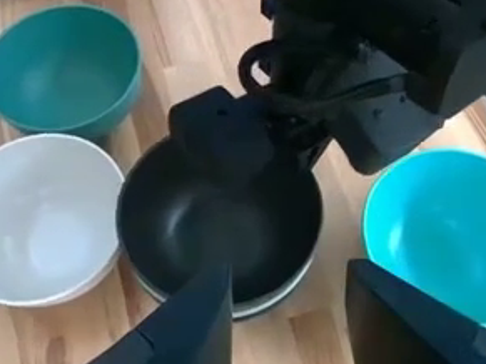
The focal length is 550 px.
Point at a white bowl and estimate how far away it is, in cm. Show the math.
Position in the image: (30, 239)
Edges: (25, 307), (37, 135)
Apparent size = √((37 − 25)² + (307 − 135)²) = 172 px
Actual size ≈ 14.7 cm
Distance from the camera = focal length × actual size ÷ apparent size = 550 × 14.7 ÷ 172 = 47.0 cm
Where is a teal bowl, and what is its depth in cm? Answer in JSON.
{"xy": [60, 70], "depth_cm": 57.8}
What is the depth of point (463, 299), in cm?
45.5
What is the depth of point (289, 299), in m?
0.485
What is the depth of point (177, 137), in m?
0.333
